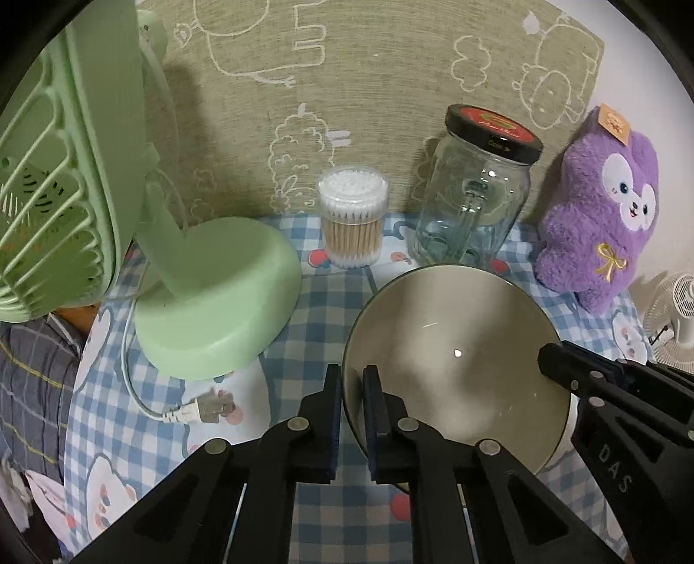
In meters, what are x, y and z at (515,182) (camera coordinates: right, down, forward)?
(0.109, -0.080, 0.139)

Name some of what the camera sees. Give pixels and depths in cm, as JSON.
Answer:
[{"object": "bowl", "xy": [451, 347], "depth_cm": 15.4}, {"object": "green fan", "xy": [208, 304], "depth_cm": 18.9}]

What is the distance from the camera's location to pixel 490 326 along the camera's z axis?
0.482ft

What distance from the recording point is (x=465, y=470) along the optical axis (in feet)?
0.201

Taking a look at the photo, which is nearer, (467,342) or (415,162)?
(467,342)

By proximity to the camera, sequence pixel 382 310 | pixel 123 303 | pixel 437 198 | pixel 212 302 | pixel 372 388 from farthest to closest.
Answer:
pixel 123 303 → pixel 212 302 → pixel 437 198 → pixel 382 310 → pixel 372 388

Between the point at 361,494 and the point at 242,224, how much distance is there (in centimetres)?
24.7

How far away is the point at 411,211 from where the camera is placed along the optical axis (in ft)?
0.898

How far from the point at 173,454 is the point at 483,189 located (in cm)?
28.4

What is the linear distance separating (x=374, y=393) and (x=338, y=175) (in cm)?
16.9

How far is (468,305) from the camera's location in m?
0.149

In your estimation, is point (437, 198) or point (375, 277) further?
point (375, 277)

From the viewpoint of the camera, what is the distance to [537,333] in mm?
129

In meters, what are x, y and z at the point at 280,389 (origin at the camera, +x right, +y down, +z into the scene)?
(-0.049, 0.060, 0.175)

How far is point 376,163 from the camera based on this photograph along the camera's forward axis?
22.5 centimetres

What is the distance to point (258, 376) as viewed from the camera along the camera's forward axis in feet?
0.591

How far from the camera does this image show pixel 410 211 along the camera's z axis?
0.895 ft

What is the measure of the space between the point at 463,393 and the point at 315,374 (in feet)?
0.332
